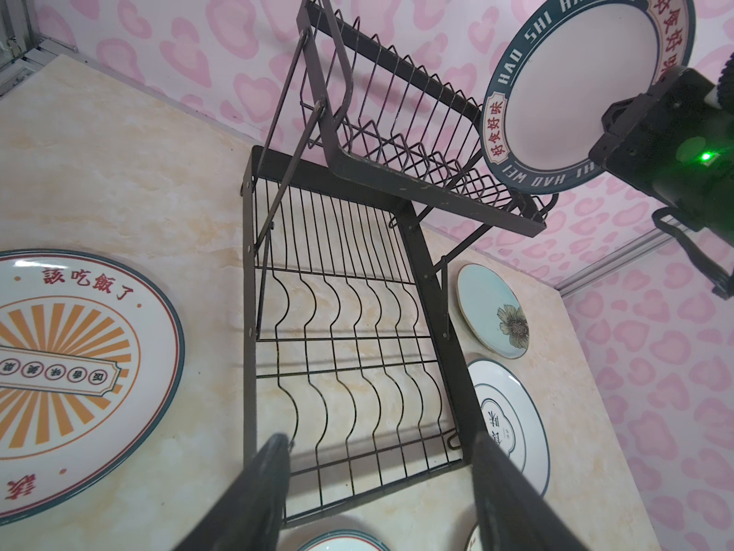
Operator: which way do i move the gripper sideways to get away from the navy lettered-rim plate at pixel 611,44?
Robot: left
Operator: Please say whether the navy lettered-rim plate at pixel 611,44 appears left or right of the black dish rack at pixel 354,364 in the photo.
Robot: right
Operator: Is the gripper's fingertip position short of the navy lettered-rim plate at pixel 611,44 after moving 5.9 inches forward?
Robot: Yes.
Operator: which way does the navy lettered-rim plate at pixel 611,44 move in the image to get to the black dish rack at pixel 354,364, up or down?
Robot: down
